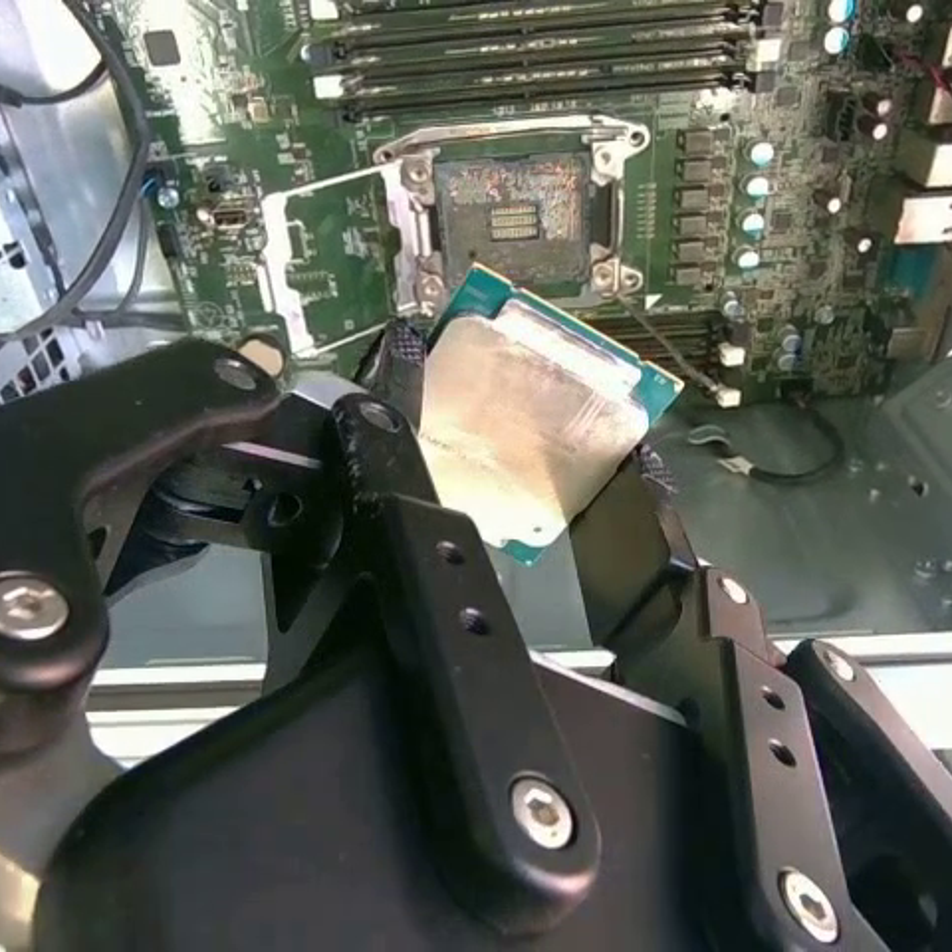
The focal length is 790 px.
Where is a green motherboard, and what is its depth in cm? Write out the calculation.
Pixel: (689, 159)
Edge pixels: (155, 201), (919, 201)
Span in the image = 919 - 155 = 764 px
Real span ≈ 28.2 cm
Distance = focal length × real span / span in the image = 790 × 28.2 / 764 = 29.2 cm
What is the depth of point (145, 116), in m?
0.289
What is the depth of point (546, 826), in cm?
6.1
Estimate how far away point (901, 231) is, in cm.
28.0
